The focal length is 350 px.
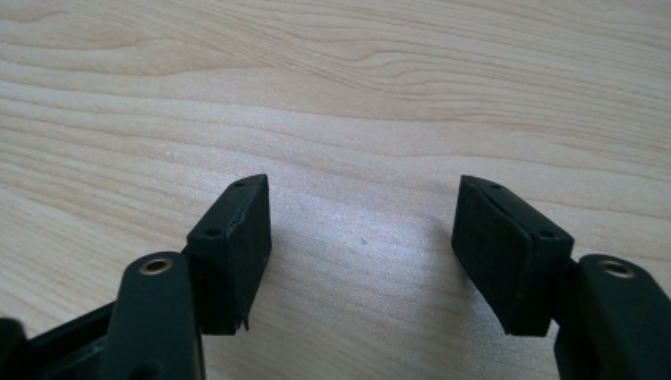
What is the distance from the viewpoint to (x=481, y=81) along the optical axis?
14.2 cm

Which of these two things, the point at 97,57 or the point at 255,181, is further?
the point at 97,57

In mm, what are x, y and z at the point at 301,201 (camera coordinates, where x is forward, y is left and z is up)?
(114, 11, -4)

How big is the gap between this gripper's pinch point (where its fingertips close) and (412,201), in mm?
17

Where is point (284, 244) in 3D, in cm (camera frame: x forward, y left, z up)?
(10.6, 1.6, -1.7)

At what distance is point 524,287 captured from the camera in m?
0.067

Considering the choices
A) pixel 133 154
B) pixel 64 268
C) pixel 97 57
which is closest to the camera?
pixel 64 268

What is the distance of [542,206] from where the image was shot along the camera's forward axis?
113mm

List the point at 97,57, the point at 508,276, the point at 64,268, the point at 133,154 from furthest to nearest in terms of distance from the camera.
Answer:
the point at 97,57
the point at 133,154
the point at 64,268
the point at 508,276

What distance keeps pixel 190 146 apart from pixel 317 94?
5.2cm

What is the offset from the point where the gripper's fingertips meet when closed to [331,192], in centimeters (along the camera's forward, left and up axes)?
(0.3, 1.0, 0.6)

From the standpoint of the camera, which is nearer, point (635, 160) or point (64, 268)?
point (64, 268)

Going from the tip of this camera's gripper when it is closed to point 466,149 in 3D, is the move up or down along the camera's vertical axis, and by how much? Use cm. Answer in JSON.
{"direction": "up", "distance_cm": 2.1}

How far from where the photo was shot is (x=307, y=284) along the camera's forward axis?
0.101 m

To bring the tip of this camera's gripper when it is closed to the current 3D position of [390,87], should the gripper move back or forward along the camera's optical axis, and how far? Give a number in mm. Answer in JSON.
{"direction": "forward", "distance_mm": 27}

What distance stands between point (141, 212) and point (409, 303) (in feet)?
0.291

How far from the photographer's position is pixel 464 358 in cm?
9.1

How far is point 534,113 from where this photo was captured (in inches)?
5.25

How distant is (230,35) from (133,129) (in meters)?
0.061

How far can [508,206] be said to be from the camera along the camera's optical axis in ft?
0.246

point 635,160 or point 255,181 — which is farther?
point 635,160

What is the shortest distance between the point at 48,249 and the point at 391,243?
10.6 centimetres

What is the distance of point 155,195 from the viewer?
0.115m

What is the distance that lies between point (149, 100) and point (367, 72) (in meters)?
0.089

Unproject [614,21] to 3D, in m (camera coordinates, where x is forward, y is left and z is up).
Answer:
(0.162, -0.133, 0.080)

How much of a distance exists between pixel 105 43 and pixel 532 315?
0.188 meters

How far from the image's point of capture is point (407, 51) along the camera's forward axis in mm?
151
